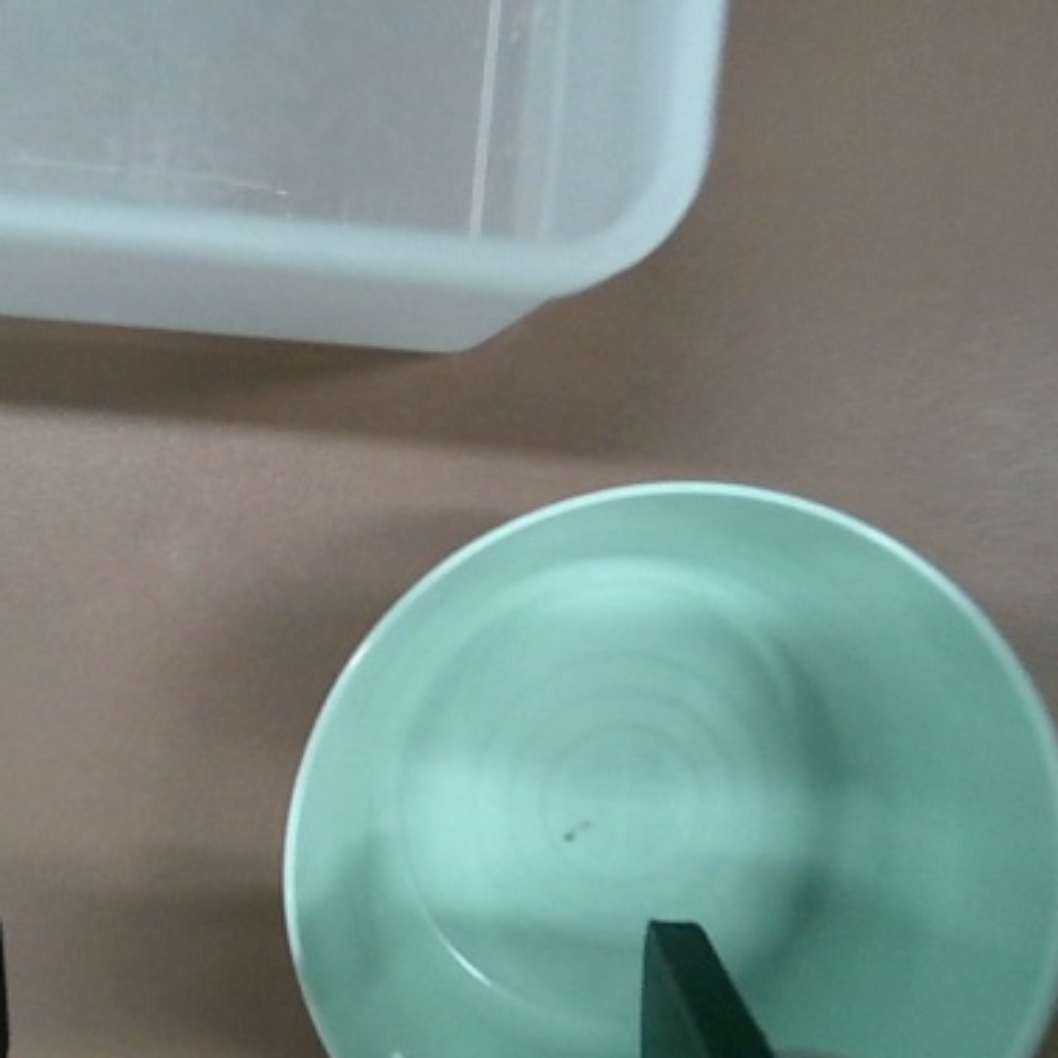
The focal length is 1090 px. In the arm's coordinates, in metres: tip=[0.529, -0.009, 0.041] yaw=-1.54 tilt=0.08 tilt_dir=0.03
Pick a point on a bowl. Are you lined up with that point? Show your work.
Bowl: at (673, 702)
Where the gripper would land: (329, 950)
Offset right in the picture ≈ 0.065 m
Offset up in the picture ≈ 0.036 m
Picture right, in the arm's axes = (cos(yaw), sin(yaw)) = (cos(-1.54), sin(-1.54)) = (0.031, -1.000)
Picture up, in the arm's axes = (-sin(yaw), cos(yaw)) = (1.000, 0.031)
Move = offset right × picture right + offset up × picture up = 0.065 × (0.031, -1.000) + 0.036 × (1.000, 0.031) = (0.038, -0.064) m
New position = tip + move = (0.529, -0.009) + (0.038, -0.064) = (0.567, -0.073) m
Length of the move = √(0.038² + (-0.064)²) = 0.074 m
Lined up (within 0.02 m)? 0.074 ≥ 0.02, so no
